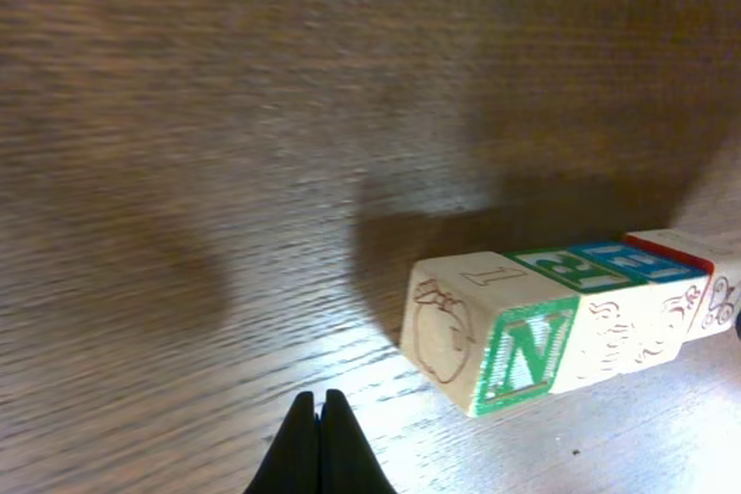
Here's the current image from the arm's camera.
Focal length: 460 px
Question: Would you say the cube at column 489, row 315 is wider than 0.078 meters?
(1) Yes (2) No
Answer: 2

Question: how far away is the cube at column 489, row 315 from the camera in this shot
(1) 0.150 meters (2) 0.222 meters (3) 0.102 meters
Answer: 3

